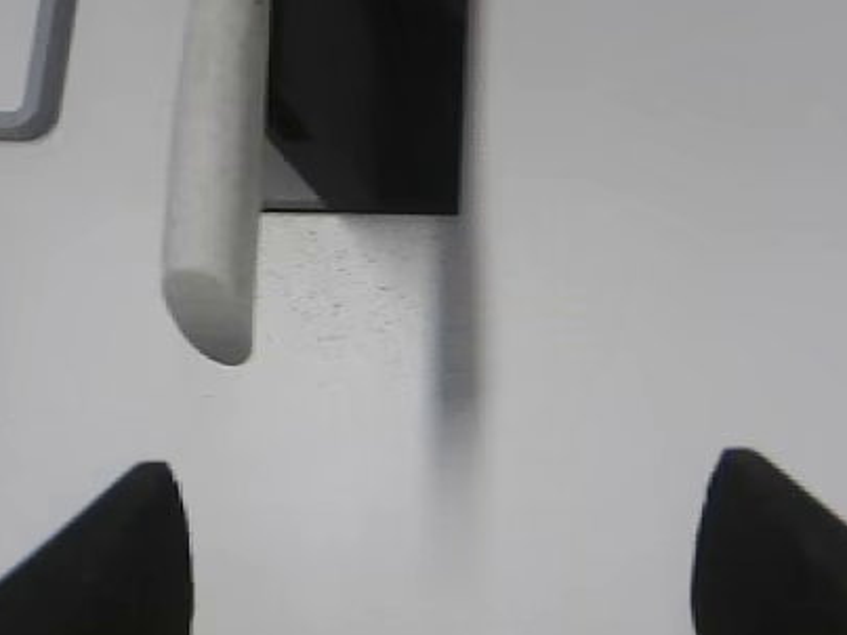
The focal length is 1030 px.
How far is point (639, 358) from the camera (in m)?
0.36
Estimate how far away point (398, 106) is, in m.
0.39
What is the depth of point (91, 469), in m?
0.38
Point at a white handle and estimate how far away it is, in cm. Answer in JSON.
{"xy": [211, 236], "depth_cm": 23.3}
